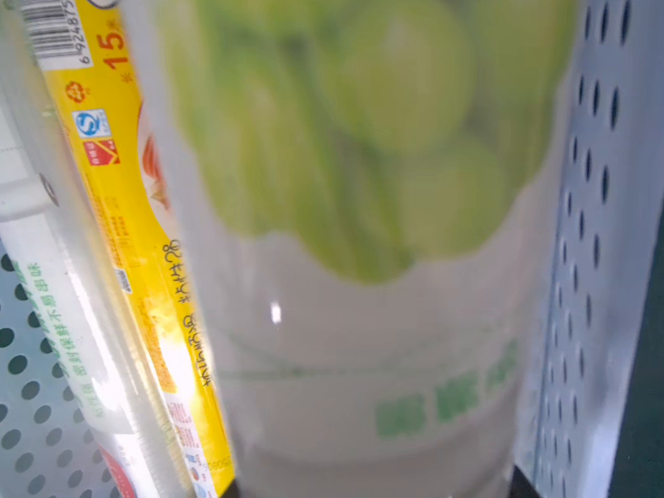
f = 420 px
**So how far away from us is the spot at pixel <592, 301> in this picture? I need it in mm. Just the number.**
91

**How far into the scene is the spot at pixel <87, 164>, counting from the camera? I need it in mm. Just the number.**
167

**Could you estimate how far the spot at pixel <203, 351> is from the camera? I need it in mm. Just the number.**
205

**Can you tell me whether the spot at pixel <141, 289> or the spot at pixel <634, 190> is closer to the camera?**
spot at pixel <634, 190>

**Can you tell how far the spot at pixel <123, 196> is from the camera? I need it in mm. Just the number.**
172

**What's the depth of the spot at pixel <70, 34> in this frame? I need it in mm. Just the number.**
150

